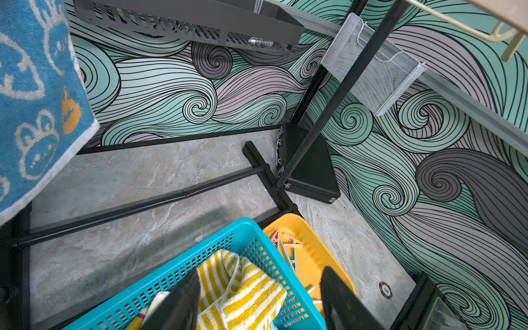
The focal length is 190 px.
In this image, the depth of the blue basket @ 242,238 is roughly 414 mm.
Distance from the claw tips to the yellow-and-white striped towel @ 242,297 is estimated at 225 mm.
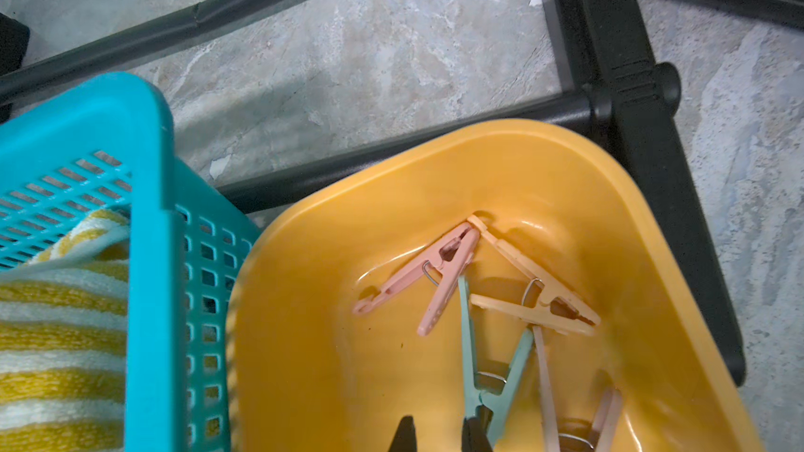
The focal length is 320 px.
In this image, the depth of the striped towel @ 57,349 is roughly 108 mm.
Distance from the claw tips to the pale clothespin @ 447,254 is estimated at 97 mm.
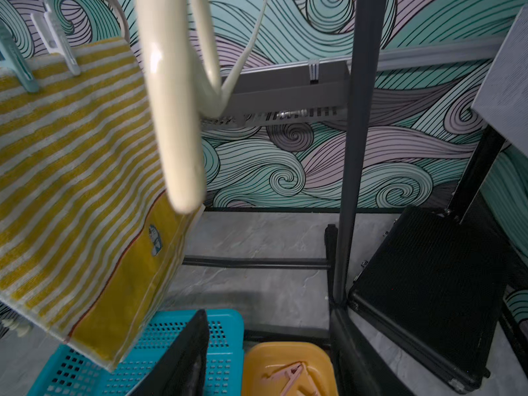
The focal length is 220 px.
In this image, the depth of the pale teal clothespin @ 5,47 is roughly 201 mm.
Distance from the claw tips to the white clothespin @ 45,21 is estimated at 366 mm.
